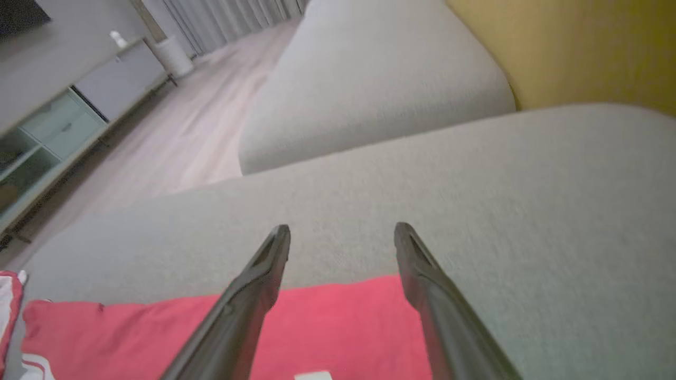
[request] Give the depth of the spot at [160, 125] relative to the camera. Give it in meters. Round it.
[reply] about 2.0 meters
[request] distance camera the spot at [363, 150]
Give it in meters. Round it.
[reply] about 0.4 meters
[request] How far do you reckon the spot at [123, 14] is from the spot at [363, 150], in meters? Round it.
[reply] about 3.6 meters
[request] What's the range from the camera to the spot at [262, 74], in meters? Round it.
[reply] about 1.9 meters
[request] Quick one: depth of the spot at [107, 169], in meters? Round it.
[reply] about 1.8 meters
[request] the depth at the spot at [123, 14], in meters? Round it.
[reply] about 2.5 meters
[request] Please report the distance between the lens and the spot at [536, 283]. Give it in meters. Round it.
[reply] about 0.2 meters
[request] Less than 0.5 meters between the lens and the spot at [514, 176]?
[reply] yes
